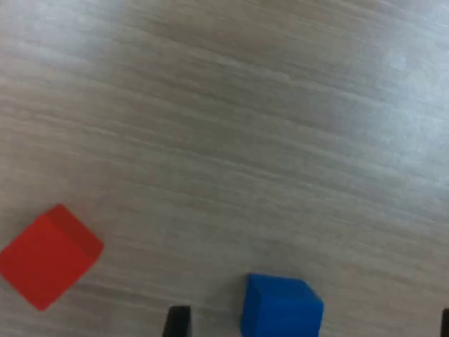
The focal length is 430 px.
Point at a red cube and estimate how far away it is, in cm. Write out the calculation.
Pixel: (57, 249)
Endpoints: (16, 288), (83, 224)
Size in pixels = sqrt((83 - 16)**2 + (288 - 224)**2) = 93 px
Actual size ~ 3.3 cm
Distance from the camera = focal length * actual size / size in pixels = 430 * 3.3 / 93 = 15.3 cm
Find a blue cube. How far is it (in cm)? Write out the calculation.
Pixel: (281, 307)
Endpoints: (244, 304), (322, 314)
Size in pixels = sqrt((322 - 244)**2 + (314 - 304)**2) = 79 px
Actual size ~ 3.3 cm
Distance from the camera = focal length * actual size / size in pixels = 430 * 3.3 / 79 = 18.0 cm
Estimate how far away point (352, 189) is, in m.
0.190
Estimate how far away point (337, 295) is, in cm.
19.3
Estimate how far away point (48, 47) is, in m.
0.170
